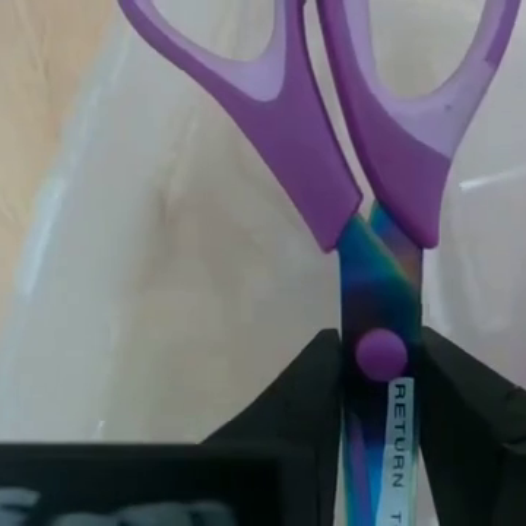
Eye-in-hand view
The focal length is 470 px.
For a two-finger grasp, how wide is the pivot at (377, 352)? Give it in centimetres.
1 cm
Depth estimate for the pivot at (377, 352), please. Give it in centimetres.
8 cm
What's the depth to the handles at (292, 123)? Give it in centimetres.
8 cm
